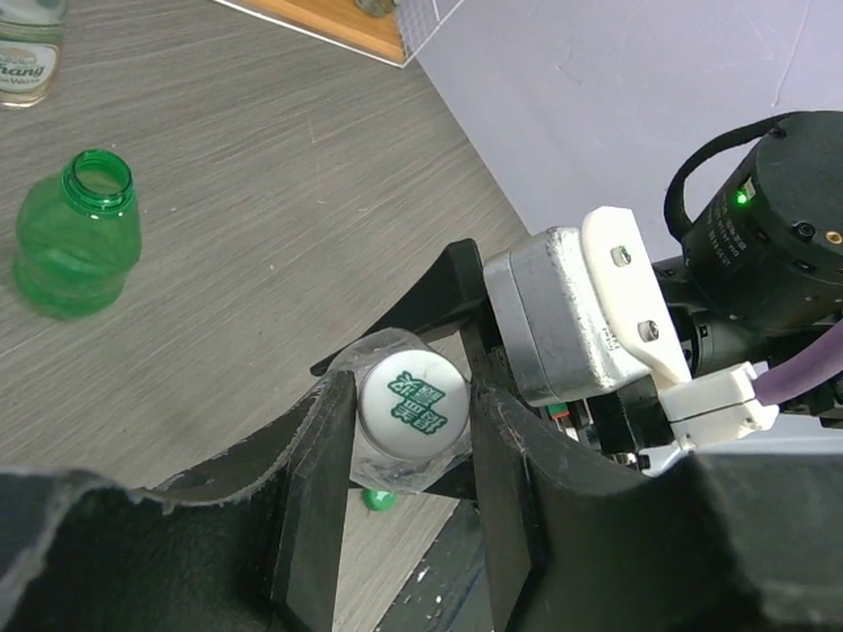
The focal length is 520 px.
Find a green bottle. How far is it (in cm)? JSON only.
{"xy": [77, 256], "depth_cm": 27.2}
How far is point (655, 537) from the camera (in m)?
0.042
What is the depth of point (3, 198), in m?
0.346
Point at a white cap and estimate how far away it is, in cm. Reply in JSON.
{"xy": [414, 394], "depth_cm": 13.7}
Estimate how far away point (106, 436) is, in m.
0.343
